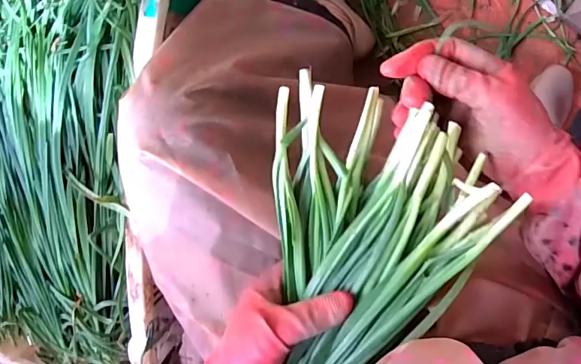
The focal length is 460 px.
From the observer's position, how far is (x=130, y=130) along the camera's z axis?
376 mm

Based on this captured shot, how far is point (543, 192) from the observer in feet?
0.899

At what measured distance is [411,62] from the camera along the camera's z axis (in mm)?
294

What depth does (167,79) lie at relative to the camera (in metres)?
0.386

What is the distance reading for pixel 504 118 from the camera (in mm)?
268

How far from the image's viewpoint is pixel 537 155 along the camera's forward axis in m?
0.271

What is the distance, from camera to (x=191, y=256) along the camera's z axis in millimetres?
391

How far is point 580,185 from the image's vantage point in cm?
25.2

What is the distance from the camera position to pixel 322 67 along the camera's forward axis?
555mm
